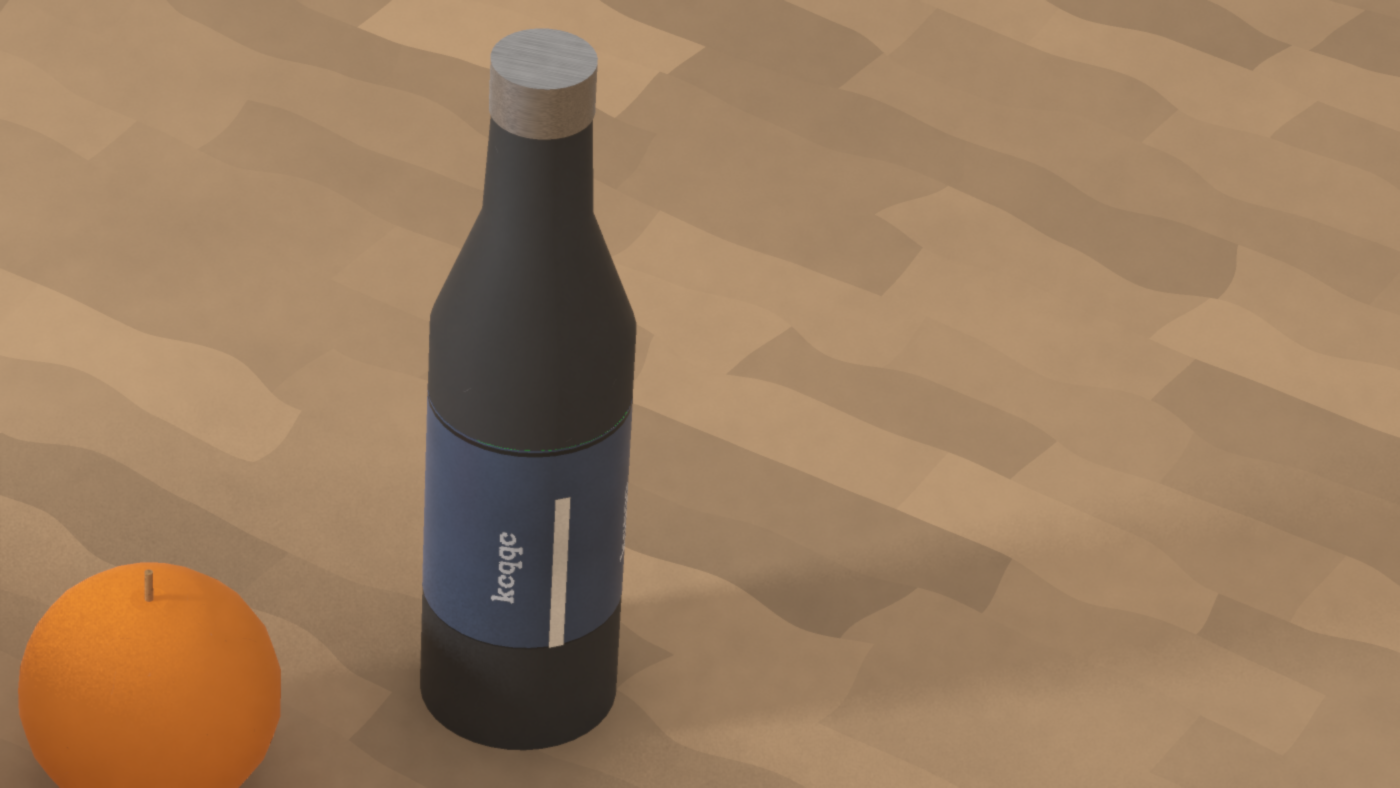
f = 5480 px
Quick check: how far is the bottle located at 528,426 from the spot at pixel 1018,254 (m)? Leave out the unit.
0.33
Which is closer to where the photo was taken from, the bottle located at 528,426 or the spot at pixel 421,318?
bottle located at 528,426
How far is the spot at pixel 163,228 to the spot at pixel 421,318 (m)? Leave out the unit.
0.10
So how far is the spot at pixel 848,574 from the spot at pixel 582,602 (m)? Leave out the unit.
0.13
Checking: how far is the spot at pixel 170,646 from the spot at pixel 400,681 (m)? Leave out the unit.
0.11
